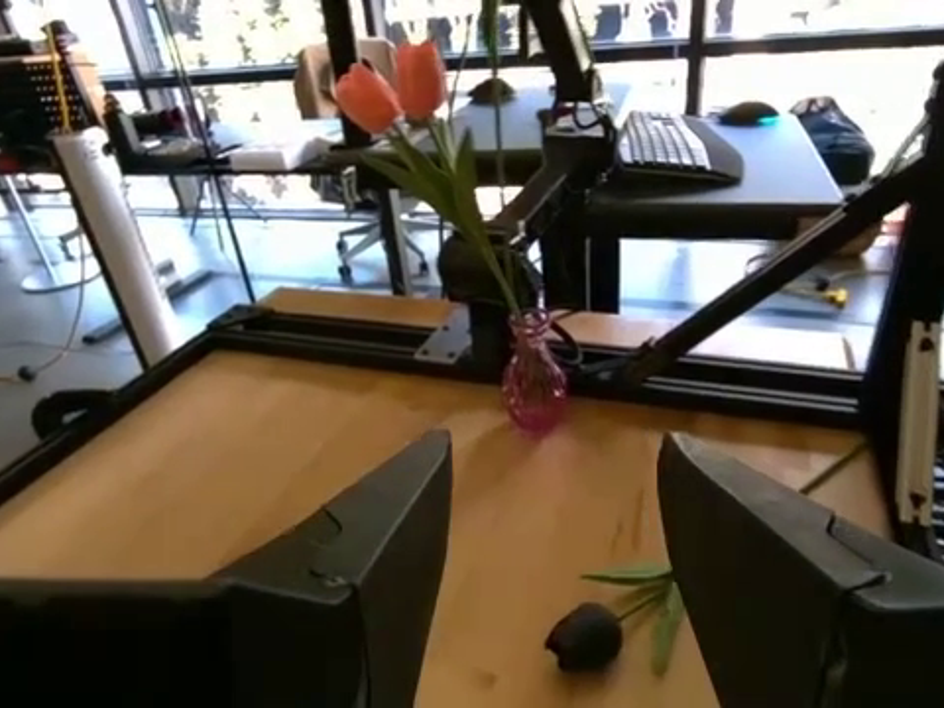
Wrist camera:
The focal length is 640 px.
Relative to where the hand is now, is the black flower left or right? Answer: Right
How much more forward travel do the fingers need to be level with the black flower? A rough figure will do. Answer: Roughly 20 centimeters
From the end effector's own viewpoint, up or down to point at the black flower? Answer: Down
